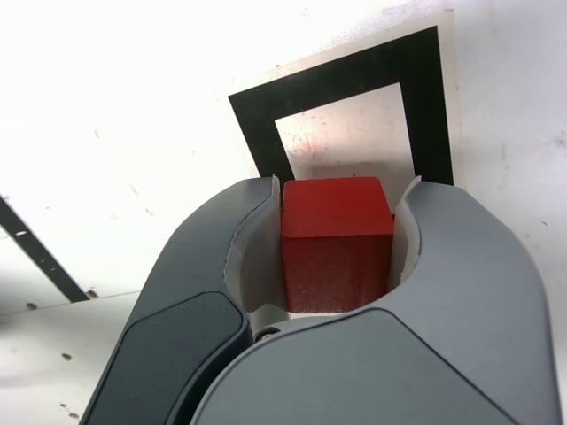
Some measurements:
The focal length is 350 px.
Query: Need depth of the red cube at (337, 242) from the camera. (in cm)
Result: 11.7
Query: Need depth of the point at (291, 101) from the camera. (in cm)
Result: 16.8
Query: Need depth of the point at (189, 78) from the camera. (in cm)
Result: 16.8
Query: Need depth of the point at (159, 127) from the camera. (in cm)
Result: 18.4
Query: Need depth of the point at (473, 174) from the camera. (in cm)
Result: 17.6
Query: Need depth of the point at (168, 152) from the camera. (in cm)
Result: 19.1
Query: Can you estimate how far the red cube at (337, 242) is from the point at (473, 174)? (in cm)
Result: 10.4
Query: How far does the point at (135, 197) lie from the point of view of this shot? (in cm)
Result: 21.0
